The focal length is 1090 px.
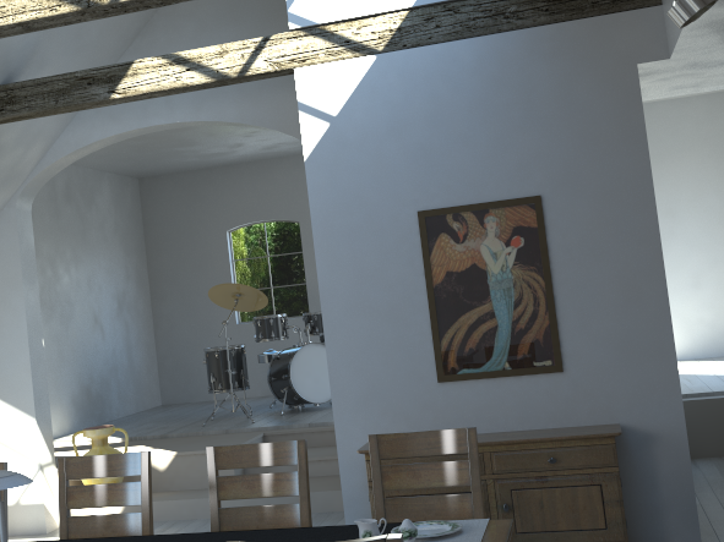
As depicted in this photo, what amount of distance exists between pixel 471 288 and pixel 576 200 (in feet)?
2.63

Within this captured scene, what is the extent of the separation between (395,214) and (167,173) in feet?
24.6

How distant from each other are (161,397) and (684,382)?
21.5 feet

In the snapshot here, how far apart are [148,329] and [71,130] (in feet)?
18.1

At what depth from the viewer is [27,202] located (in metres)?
8.78

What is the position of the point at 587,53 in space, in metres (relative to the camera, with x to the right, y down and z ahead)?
(1.32, -1.28, 6.50)

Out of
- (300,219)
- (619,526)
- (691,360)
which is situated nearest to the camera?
(619,526)

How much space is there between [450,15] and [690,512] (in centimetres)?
322

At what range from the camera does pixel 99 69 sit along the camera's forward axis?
23.4 ft

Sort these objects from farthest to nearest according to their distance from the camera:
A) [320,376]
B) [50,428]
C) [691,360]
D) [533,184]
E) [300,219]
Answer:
1. [300,219]
2. [691,360]
3. [320,376]
4. [50,428]
5. [533,184]

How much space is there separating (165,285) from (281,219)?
175cm

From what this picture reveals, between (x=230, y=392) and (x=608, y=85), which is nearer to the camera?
(x=608, y=85)

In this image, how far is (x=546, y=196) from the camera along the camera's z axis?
6.54 m

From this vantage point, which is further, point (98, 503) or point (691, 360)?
point (691, 360)

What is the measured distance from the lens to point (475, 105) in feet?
21.7

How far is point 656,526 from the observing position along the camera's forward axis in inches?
253

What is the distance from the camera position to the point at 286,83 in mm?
8163

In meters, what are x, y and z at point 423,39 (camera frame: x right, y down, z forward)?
(0.37, -1.42, 6.70)

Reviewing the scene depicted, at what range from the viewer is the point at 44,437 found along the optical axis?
8673 mm

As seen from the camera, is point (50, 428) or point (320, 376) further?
point (320, 376)

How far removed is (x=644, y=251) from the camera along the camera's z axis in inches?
253

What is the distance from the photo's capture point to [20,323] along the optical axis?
859 cm

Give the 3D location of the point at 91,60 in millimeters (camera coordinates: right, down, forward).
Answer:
(-2055, -1603, 8074)
